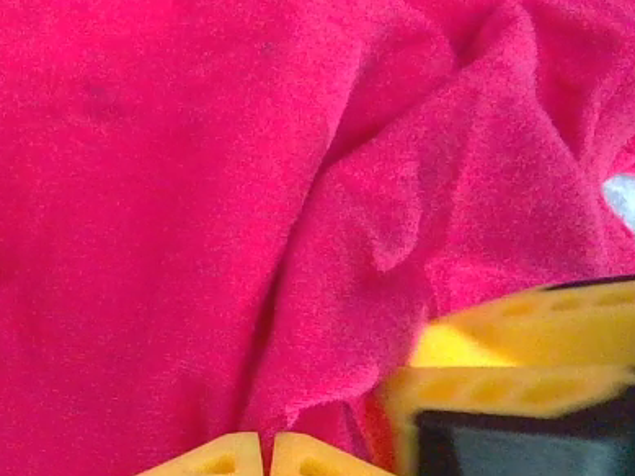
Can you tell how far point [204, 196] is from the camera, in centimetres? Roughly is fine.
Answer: Around 15 cm.
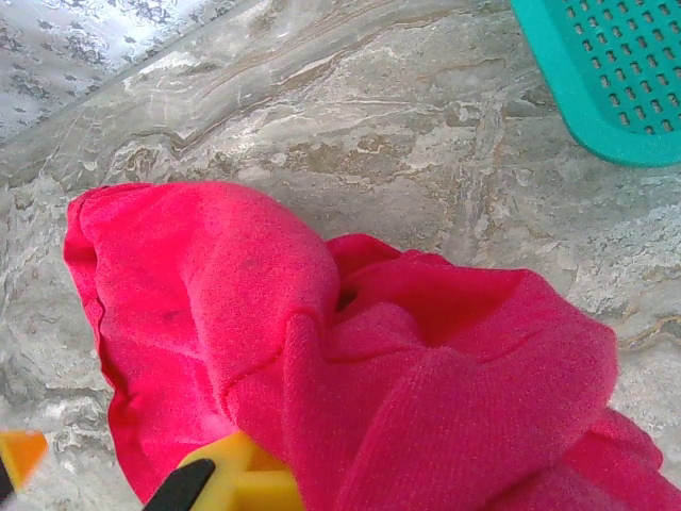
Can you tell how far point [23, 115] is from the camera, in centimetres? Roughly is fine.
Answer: Around 61 cm.
